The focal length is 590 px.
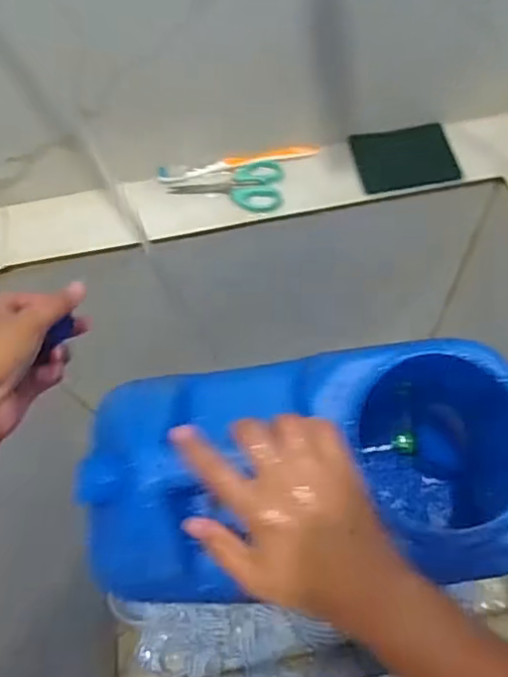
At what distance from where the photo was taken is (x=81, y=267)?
0.640m

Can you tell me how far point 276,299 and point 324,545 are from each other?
1.223 ft

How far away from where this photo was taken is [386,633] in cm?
33.6

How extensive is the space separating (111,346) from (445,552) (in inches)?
16.63

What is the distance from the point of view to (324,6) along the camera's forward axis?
0.507 metres

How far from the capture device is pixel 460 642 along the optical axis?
32.8 cm

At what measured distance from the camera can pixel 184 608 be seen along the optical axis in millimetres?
784

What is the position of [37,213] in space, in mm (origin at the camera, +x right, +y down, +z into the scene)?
(-242, -140, 648)

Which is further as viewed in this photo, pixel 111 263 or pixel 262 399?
pixel 111 263

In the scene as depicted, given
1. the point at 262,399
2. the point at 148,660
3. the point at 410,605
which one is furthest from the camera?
the point at 148,660

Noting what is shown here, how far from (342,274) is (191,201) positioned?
7.69 inches

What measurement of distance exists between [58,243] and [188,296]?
0.504 feet

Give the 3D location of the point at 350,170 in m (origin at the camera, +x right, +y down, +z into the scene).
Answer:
(0.105, -0.183, 0.624)

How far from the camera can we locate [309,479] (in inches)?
14.50

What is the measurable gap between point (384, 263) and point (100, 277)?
33.1 cm

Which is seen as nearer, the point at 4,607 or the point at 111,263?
the point at 4,607

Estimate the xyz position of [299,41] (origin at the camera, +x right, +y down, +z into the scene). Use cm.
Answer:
(4.2, -27.5, 52.5)

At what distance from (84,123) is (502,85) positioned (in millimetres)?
457

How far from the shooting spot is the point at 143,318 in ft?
2.196

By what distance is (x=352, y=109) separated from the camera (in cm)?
62.8

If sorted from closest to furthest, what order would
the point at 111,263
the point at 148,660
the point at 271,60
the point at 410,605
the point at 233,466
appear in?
the point at 410,605
the point at 233,466
the point at 271,60
the point at 111,263
the point at 148,660

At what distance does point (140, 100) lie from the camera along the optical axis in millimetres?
562
